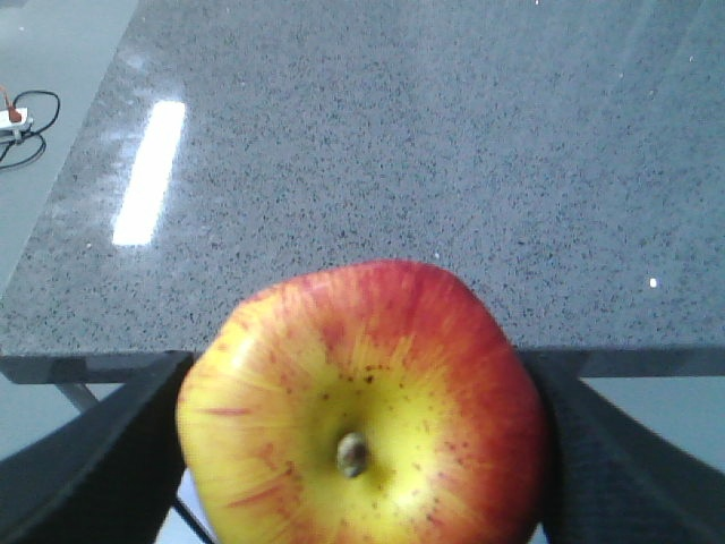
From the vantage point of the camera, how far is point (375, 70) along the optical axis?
0.521 meters

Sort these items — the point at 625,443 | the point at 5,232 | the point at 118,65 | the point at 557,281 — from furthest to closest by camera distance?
1. the point at 5,232
2. the point at 118,65
3. the point at 557,281
4. the point at 625,443

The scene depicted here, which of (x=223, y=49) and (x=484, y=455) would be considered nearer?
(x=484, y=455)

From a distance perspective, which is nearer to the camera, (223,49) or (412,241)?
(412,241)

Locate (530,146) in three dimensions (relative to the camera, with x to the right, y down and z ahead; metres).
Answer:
(0.137, -0.087, 0.454)

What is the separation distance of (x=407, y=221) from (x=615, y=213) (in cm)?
15.2

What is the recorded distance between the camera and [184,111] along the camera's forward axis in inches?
18.79

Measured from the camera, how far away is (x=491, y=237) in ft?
1.280

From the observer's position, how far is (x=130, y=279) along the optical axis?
14.26 inches

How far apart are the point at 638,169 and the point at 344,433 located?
16.44 inches

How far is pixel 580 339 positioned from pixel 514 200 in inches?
4.73

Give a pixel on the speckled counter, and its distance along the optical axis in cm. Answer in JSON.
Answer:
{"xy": [375, 135], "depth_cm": 46.1}

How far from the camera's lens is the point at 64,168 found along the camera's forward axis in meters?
0.429

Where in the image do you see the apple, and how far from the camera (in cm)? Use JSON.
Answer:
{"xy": [364, 373], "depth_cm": 9.4}

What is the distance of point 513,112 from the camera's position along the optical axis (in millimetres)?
483

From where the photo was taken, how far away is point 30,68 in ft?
6.609

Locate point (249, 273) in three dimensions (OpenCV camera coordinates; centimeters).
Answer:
(-7.3, 1.3, 36.6)

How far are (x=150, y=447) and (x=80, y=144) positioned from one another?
0.418 m

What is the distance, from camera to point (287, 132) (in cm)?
46.1
